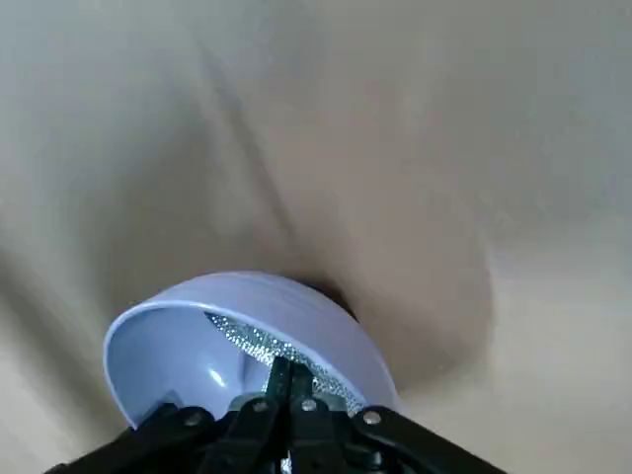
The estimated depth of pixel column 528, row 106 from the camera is 11 cm.
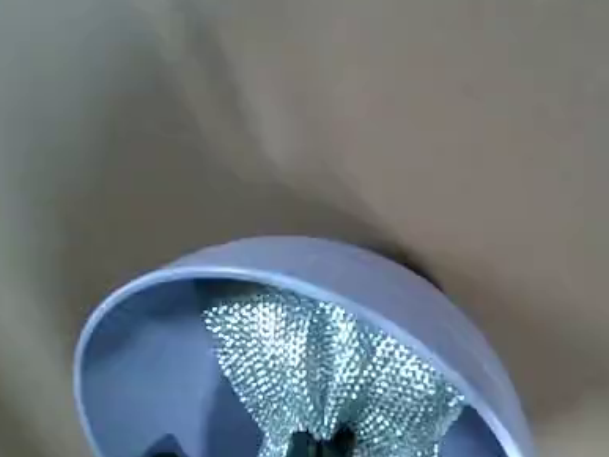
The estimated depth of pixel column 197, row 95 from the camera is 19 cm.
